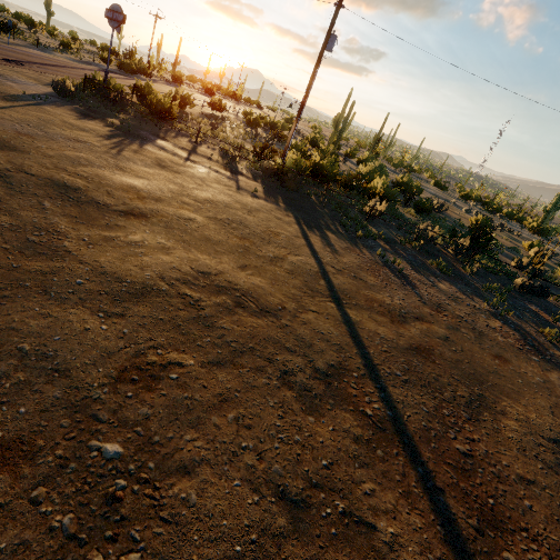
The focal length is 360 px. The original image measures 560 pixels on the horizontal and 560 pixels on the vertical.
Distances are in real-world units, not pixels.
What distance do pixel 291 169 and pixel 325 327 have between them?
1265 centimetres

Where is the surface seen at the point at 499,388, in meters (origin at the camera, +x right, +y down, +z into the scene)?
(4.61, 2.28, 7.91)

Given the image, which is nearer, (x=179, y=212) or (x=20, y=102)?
(x=179, y=212)

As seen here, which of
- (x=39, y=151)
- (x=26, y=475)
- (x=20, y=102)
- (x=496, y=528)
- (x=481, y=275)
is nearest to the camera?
(x=26, y=475)

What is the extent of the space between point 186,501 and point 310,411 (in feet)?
7.04

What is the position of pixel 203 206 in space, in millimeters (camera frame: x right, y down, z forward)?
(-2341, -2262, 10645)

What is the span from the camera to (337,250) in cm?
1189

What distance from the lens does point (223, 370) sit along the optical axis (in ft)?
16.5

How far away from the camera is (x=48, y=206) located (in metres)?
6.97

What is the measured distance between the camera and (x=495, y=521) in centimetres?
466

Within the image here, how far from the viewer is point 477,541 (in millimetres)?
4294

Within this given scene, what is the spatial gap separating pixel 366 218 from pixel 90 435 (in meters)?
17.0

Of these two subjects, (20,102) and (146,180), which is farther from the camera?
(20,102)

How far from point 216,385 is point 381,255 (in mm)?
10076

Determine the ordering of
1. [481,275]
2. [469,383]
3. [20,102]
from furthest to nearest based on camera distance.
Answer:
[481,275] > [20,102] > [469,383]

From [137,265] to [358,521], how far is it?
16.8ft

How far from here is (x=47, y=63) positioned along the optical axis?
2358 cm

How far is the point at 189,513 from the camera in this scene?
326 centimetres

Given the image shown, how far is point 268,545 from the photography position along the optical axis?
332 centimetres

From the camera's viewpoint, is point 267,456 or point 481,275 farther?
point 481,275

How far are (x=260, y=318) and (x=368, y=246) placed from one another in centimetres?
843

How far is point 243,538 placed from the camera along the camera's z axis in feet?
10.7

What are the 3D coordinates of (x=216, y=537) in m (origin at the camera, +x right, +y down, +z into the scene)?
(-0.57, 2.27, 3.18)
